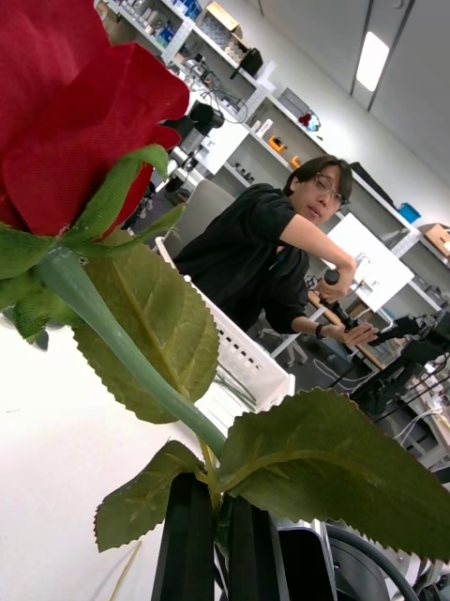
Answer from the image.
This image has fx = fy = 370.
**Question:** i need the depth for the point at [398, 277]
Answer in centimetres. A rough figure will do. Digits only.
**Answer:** 317

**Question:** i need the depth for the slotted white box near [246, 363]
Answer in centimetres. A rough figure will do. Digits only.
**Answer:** 91

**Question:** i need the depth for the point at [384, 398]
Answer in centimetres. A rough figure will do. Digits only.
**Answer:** 94

